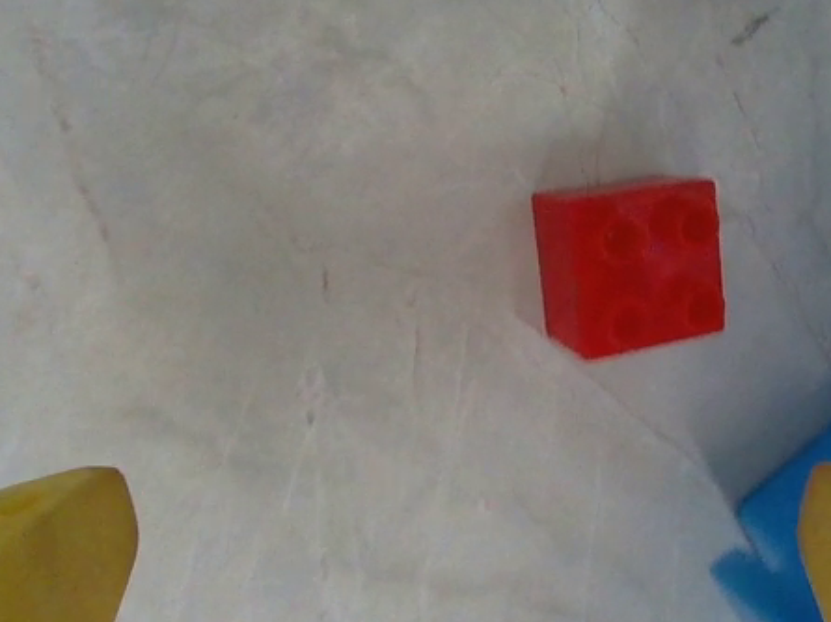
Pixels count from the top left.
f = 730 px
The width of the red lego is 3.6cm.
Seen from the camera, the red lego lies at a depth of 14.1cm.
